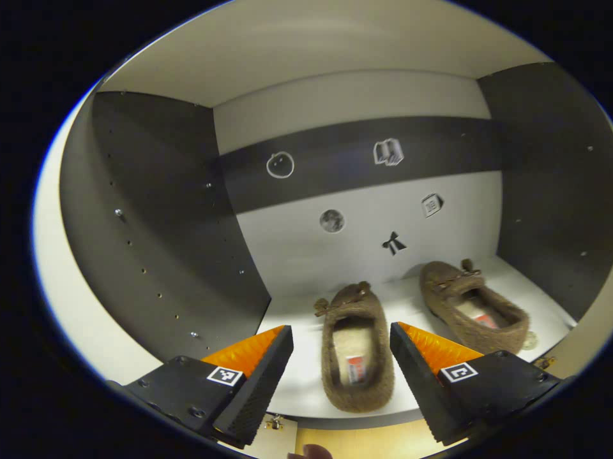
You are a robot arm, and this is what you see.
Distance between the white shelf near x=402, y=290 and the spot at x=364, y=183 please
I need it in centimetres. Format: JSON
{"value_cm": 21.3}
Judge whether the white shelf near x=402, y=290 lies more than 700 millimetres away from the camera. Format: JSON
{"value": false}
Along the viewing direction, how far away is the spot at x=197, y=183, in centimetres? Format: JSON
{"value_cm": 24.6}
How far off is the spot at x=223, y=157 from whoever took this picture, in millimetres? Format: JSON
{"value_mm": 292}
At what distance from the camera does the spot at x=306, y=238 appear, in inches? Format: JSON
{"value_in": 12.6}
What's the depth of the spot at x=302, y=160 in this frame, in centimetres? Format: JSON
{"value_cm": 28.0}
